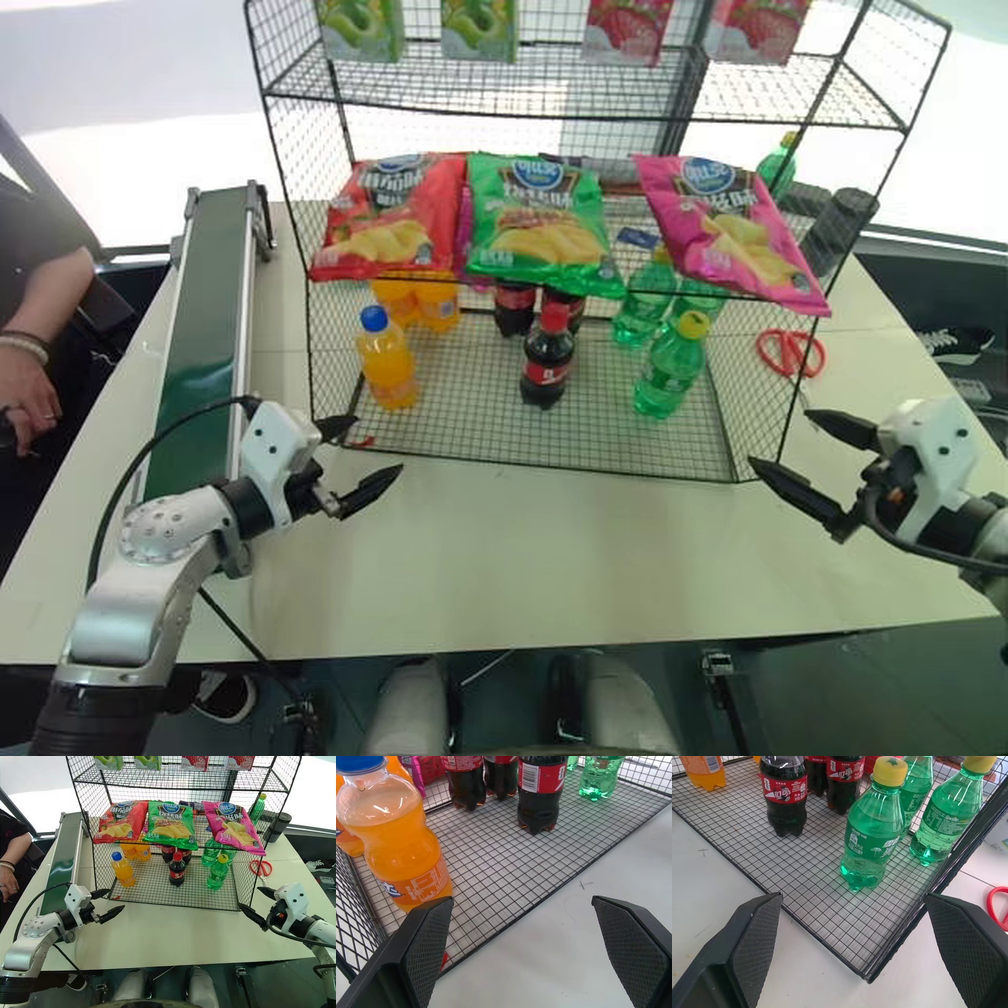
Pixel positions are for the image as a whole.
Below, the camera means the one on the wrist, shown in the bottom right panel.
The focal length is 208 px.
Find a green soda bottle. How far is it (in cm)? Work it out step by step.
Position in the image: (874, 829)
Edge pixels: (847, 819), (902, 829)
Apparent size = √((902 − 847)² + (829 − 819)²) = 56 px
Actual size ≈ 6.0 cm
Depth = focal length × actual size ÷ apparent size = 208 × 6.0 ÷ 56 = 22.3 cm
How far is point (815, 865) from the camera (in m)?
0.318
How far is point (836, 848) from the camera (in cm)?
34.7
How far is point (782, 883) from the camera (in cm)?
28.9
